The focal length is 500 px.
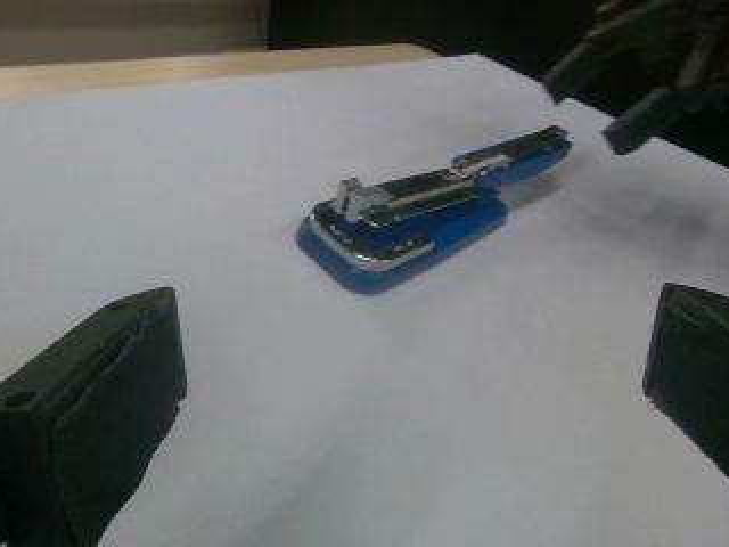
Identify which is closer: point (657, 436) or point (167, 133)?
point (657, 436)

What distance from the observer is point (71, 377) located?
6.2cm

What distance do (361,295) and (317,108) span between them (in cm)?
20.2

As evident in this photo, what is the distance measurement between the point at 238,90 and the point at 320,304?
224 mm

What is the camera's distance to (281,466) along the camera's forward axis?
16.1cm

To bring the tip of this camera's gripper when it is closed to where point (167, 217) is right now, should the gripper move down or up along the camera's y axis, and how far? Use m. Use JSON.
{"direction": "up", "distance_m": 0.035}

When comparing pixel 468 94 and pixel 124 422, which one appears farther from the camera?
pixel 468 94

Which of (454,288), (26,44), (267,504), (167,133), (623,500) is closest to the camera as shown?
(267,504)

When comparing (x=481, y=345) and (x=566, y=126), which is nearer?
(x=481, y=345)

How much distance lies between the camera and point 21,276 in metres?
0.195

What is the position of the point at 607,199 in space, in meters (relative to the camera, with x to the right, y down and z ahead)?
(0.185, -0.056, 0.375)

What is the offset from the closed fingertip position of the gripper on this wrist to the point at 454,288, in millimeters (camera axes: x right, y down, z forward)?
(36, 0, 138)

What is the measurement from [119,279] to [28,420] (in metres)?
0.165

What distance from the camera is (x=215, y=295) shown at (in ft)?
0.692

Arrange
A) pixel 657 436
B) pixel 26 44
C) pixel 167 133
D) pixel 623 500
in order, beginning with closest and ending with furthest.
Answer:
pixel 623 500
pixel 657 436
pixel 167 133
pixel 26 44

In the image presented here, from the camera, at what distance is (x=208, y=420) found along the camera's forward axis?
0.168 metres

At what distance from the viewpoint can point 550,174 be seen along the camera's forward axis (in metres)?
0.385

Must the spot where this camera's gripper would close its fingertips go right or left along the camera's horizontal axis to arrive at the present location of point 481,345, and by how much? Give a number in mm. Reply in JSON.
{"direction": "right", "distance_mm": 44}

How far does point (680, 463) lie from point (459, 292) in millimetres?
117

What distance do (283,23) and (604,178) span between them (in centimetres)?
136.7

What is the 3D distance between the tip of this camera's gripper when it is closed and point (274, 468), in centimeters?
8.2

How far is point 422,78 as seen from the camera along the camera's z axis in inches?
19.13

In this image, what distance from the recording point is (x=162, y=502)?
14.5cm

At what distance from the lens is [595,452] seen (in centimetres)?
19.3

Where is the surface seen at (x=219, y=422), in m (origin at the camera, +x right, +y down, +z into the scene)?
(-0.049, 0.051, 0.168)

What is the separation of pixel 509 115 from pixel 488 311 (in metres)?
0.286

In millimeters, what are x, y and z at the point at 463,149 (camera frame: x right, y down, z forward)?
(77, -96, 382)
